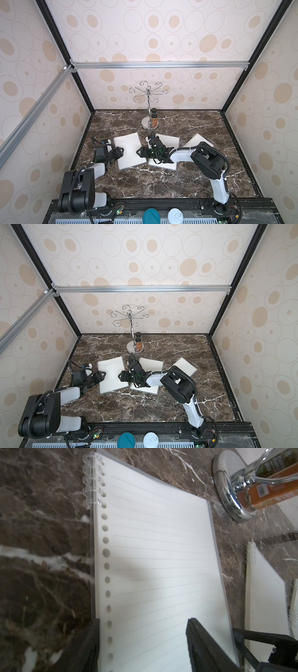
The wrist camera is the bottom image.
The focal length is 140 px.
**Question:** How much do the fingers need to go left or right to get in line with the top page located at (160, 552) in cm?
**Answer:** 2.0 cm right.

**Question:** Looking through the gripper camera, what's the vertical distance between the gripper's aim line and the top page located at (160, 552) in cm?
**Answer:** You need 1.4 cm up.

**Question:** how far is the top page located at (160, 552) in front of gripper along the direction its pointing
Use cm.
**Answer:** Looks like 7.3 cm.

